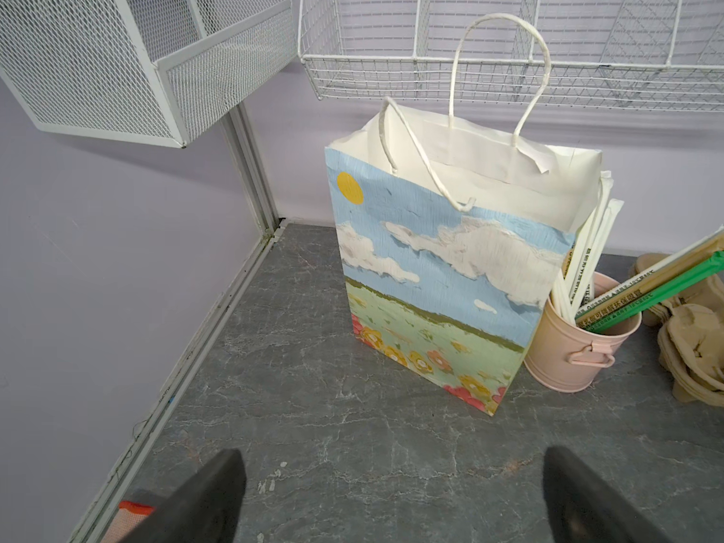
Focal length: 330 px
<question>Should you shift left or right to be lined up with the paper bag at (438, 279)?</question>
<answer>right</answer>
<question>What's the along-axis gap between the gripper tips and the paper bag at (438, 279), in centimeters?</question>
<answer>about 20.4 centimeters</answer>
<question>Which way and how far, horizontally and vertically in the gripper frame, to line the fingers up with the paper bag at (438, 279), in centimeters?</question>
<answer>right 5.1 centimeters, then down 4.1 centimeters</answer>
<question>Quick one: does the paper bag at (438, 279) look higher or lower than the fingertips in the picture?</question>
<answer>higher</answer>
